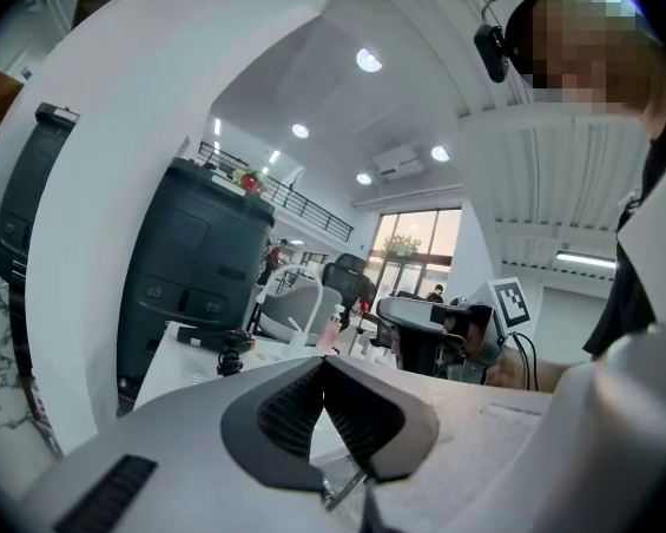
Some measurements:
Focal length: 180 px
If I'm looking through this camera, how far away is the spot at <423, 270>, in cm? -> Roughly 533.8cm from the viewpoint.
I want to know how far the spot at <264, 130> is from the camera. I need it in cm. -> 476.3cm from the camera.
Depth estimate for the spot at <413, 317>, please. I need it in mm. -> It's about 170mm away.
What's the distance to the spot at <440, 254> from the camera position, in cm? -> I'd estimate 502.8cm.
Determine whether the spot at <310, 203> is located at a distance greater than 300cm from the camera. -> yes
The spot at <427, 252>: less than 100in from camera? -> no
